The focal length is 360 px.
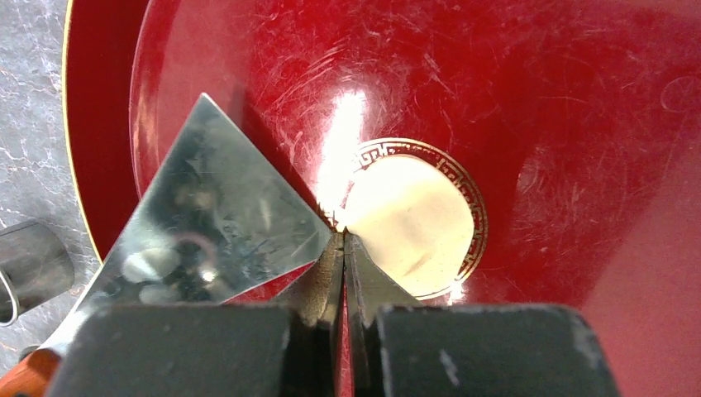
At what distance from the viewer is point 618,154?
0.113 m

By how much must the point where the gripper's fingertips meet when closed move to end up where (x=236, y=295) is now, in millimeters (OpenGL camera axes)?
(-53, -29, -23)

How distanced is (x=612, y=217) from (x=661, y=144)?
0.026m

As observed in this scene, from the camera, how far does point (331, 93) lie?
0.456 ft

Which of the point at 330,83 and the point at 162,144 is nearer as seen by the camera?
the point at 330,83

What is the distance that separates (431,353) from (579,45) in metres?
0.116

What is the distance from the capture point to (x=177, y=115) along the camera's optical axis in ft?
0.546

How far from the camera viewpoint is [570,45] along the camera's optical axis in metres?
0.108

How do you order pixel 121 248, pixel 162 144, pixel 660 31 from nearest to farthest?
pixel 660 31 → pixel 121 248 → pixel 162 144

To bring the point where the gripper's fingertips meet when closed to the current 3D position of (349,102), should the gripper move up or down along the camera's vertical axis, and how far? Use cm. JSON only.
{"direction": "up", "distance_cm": 5.5}

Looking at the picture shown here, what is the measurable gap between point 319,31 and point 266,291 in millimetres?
123

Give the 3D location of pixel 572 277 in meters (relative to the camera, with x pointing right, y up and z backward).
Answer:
(0.082, -0.028, -0.129)

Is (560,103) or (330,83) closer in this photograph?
(560,103)

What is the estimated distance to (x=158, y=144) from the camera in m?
0.176

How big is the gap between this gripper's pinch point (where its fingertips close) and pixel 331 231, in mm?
11

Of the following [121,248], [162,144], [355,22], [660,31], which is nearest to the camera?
[660,31]

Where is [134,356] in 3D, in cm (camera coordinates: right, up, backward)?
(-1.9, -1.4, -3.1)

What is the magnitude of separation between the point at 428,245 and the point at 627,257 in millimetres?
67

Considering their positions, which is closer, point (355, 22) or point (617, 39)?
point (617, 39)

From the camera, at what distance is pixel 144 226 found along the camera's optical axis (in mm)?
151

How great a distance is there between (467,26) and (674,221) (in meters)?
0.091

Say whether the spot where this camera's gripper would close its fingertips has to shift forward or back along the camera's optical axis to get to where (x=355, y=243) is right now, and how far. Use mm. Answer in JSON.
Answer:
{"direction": "back", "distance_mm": 23}

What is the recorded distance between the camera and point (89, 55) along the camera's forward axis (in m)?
0.149

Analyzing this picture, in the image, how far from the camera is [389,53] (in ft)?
0.418

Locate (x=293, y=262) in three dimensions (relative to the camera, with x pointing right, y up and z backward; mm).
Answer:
(-26, -29, -166)

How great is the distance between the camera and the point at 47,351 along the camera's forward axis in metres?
0.147

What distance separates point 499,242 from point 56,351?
0.184 meters
